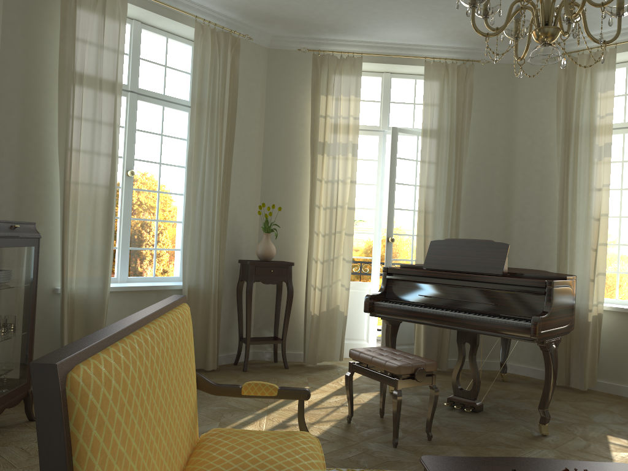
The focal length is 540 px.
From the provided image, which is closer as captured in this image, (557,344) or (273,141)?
(557,344)

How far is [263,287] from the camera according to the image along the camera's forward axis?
19.9 feet

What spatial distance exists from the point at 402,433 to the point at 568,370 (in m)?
2.55

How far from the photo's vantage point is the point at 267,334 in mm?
6077

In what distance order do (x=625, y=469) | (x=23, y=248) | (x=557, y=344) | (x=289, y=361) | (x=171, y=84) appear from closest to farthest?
(x=625, y=469), (x=23, y=248), (x=557, y=344), (x=171, y=84), (x=289, y=361)

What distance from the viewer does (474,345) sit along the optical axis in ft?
15.0

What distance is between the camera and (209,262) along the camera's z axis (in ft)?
17.6

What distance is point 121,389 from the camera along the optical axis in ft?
4.26

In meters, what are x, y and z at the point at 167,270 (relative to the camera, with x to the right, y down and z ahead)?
(-1.51, 0.36, 5.61)

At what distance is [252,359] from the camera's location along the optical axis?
6.05 meters

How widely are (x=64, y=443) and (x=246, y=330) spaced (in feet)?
14.9

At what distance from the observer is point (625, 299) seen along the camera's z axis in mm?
5616

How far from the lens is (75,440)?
1.08 m

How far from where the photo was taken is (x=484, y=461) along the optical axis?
221 cm

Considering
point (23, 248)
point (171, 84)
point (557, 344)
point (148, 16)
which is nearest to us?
point (23, 248)

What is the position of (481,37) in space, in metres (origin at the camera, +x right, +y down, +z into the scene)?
(1.77, -2.10, 5.75)

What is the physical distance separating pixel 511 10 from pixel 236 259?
4.16 m

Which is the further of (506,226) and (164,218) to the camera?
(506,226)

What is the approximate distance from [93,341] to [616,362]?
547cm

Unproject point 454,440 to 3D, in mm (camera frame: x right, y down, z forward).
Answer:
(987, 1445, 3830)

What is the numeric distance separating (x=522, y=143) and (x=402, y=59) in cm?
166

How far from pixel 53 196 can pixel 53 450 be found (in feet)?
12.6

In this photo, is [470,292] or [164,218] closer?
[470,292]
